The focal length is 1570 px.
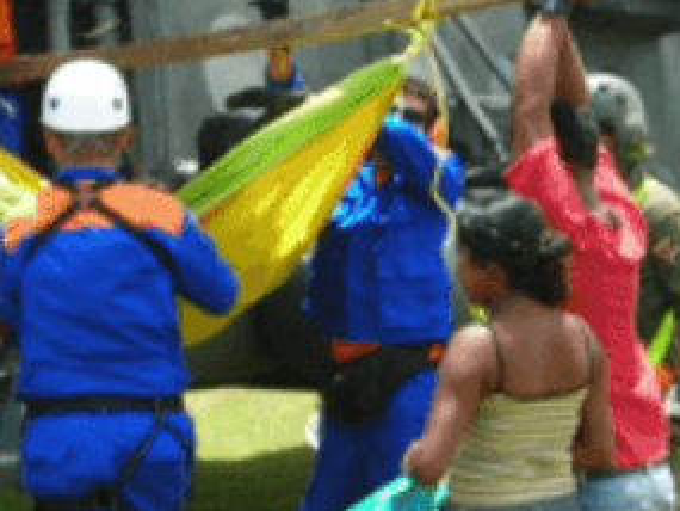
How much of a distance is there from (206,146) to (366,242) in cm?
96

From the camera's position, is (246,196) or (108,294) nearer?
(108,294)

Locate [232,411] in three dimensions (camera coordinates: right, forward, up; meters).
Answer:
(-0.86, 12.49, -1.24)

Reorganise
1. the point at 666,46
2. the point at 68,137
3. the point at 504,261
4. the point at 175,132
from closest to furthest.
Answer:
the point at 504,261
the point at 68,137
the point at 175,132
the point at 666,46

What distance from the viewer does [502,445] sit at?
11.1 feet

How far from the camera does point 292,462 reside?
10351mm

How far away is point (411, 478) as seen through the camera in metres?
3.50

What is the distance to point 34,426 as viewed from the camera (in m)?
3.95

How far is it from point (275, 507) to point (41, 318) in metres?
5.12

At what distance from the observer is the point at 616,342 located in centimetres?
382

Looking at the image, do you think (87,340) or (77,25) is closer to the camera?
(87,340)

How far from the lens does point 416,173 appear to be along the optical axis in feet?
16.2

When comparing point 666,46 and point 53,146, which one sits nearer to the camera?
point 53,146

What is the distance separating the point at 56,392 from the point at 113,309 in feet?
0.83

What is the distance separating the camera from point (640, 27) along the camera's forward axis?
28.3 feet

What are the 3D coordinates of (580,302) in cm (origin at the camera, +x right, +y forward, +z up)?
(56, 373, -11)

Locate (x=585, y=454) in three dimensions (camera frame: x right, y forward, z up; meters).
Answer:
(0.55, 3.59, -0.45)

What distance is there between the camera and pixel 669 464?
4015 millimetres

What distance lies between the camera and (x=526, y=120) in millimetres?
3676

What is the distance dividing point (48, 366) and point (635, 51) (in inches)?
216

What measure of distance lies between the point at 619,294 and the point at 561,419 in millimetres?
477

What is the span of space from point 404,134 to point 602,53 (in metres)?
3.71

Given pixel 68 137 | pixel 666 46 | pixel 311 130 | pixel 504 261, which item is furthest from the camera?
pixel 666 46
